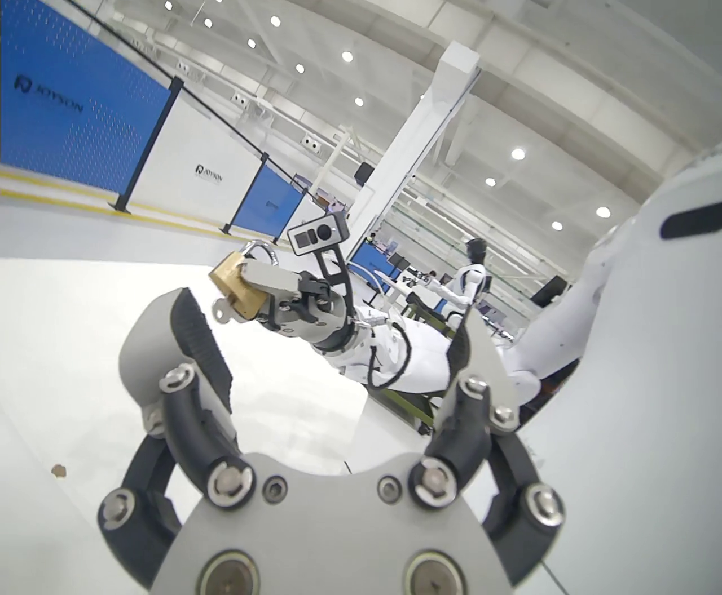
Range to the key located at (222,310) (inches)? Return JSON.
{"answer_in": 8.0}

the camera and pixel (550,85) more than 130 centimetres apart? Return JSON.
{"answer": true}

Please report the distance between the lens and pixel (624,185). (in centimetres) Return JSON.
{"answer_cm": 368.1}

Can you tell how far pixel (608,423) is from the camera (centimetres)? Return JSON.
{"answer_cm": 18.6}

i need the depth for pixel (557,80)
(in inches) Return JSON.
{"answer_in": 116.7}

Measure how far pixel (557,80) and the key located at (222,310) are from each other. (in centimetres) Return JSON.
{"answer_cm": 466.9}

